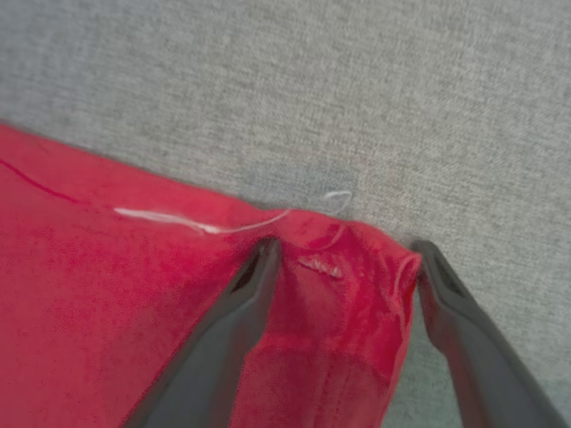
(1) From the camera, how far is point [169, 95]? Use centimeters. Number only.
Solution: 10.0
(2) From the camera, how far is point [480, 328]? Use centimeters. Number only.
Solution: 6.7
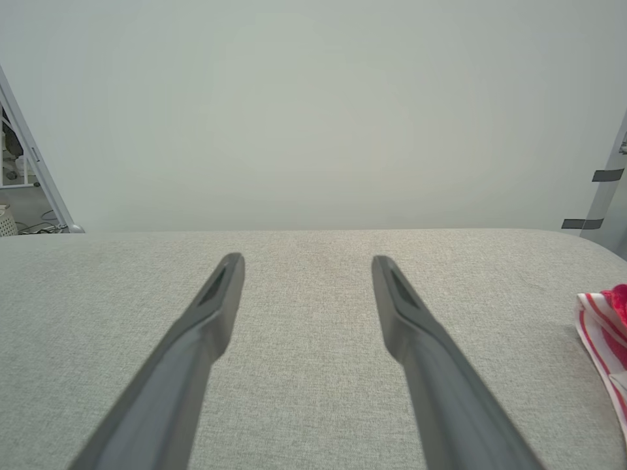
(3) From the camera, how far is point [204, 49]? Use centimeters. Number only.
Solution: 55.4
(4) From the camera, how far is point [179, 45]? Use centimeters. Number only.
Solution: 55.6
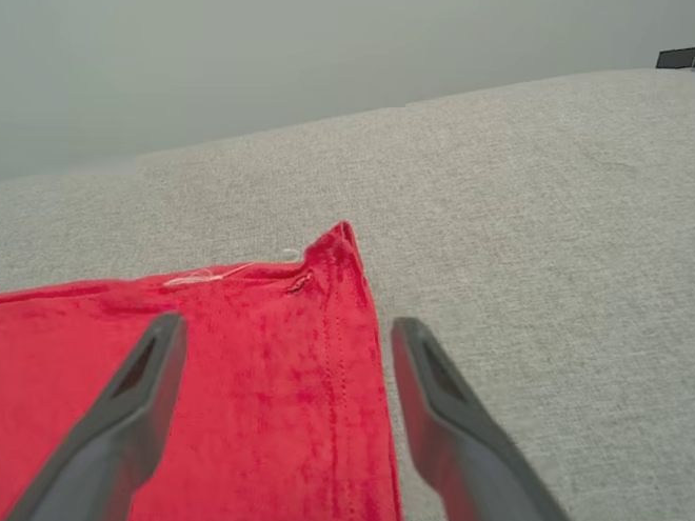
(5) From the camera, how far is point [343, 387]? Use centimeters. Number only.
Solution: 17.8
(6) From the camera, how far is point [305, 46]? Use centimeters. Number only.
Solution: 52.5
